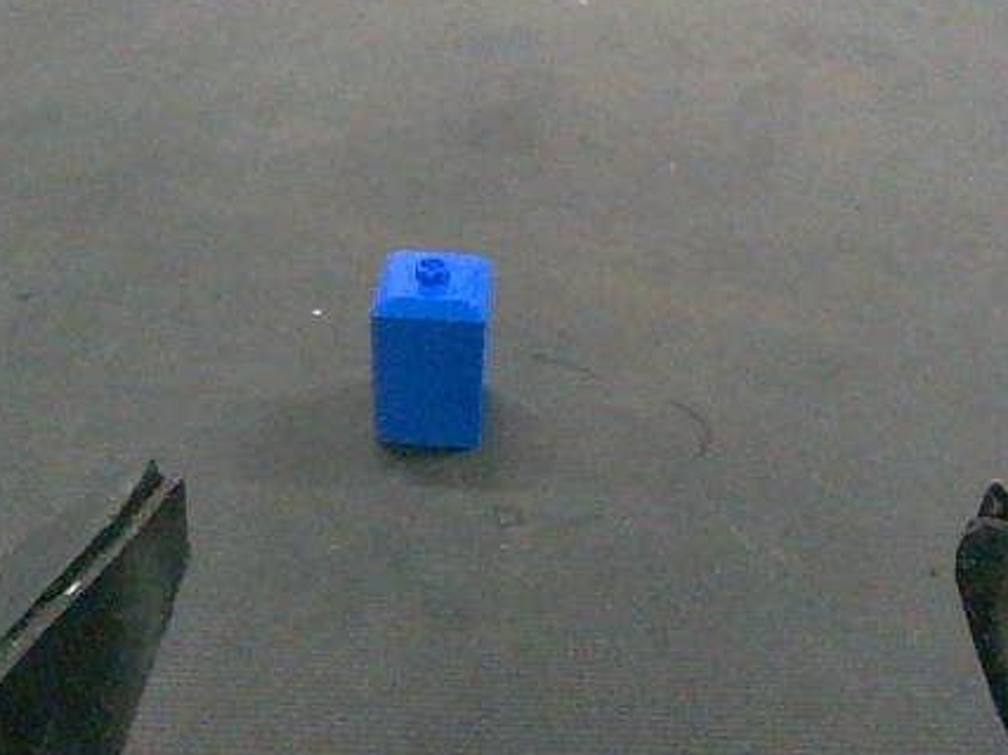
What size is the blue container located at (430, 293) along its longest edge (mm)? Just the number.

80

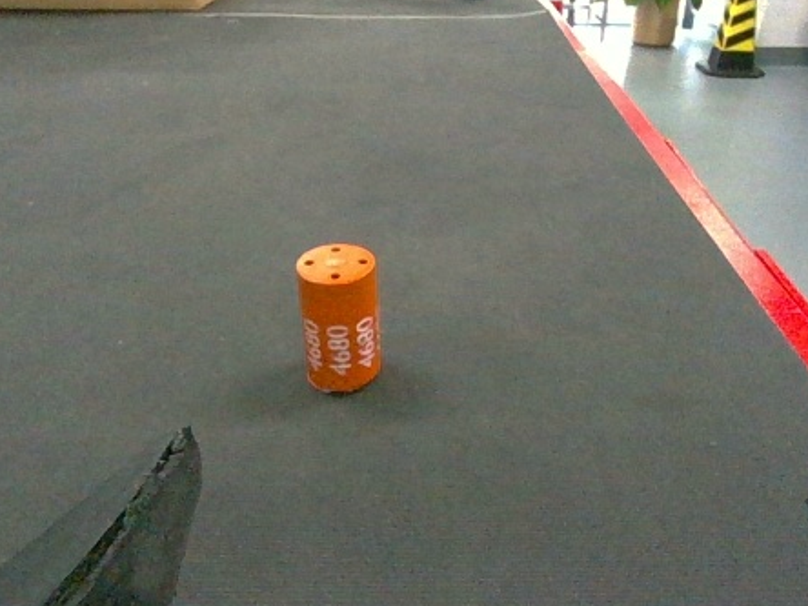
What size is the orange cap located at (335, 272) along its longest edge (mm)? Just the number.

85

